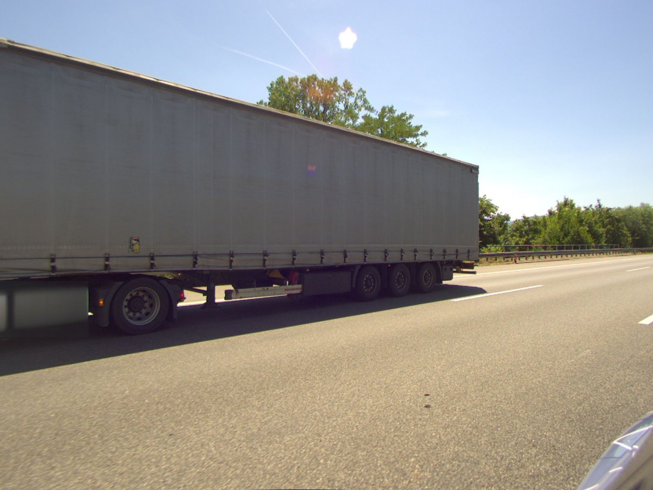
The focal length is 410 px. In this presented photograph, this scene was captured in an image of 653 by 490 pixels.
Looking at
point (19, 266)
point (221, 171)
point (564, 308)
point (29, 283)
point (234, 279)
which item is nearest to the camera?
point (19, 266)

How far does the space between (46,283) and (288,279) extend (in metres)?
4.65

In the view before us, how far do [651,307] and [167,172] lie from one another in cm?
1035

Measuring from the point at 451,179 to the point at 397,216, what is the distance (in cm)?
296

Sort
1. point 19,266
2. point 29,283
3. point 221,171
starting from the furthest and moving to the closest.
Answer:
1. point 221,171
2. point 29,283
3. point 19,266

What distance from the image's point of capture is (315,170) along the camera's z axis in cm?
892

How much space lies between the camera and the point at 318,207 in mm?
8983

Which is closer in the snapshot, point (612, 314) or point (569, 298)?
point (612, 314)

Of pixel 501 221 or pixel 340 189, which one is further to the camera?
pixel 501 221

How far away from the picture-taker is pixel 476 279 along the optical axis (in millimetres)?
15870

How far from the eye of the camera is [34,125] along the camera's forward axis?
5309 millimetres

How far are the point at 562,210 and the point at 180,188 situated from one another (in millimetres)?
61974

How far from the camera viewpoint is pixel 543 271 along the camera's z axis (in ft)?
64.8

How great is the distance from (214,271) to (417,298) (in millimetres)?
5252

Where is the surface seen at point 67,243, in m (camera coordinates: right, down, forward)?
(-3.69, -0.02, 5.54)

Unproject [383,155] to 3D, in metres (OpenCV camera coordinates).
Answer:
(1.46, -2.23, 10.56)

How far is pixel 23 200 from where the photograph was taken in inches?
205

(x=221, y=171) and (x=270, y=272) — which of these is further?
(x=270, y=272)

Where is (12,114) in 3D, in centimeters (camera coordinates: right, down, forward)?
(-423, -169, 517)

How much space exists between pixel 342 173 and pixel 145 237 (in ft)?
15.7

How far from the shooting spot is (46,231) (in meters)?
5.43

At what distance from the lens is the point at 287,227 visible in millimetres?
8367

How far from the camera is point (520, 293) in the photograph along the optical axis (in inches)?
450
